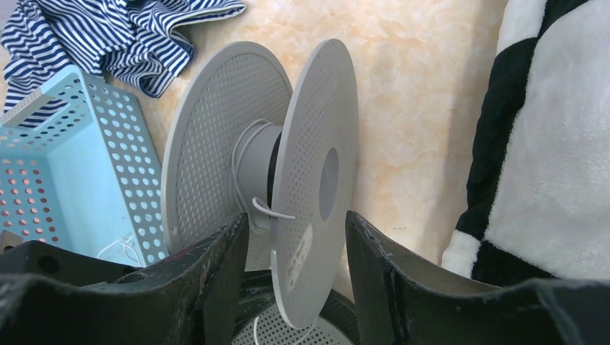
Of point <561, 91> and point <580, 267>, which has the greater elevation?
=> point <580, 267>
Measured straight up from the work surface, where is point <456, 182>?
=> 0 mm
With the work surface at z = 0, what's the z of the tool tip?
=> 186 mm
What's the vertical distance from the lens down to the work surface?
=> 327 mm
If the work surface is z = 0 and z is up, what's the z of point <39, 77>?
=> 33 mm
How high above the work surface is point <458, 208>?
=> 0 mm
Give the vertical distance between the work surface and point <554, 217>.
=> 134 mm
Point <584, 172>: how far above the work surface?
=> 145 mm
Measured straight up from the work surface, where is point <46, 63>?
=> 32 mm
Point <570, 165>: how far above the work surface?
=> 137 mm
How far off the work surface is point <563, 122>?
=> 128 mm
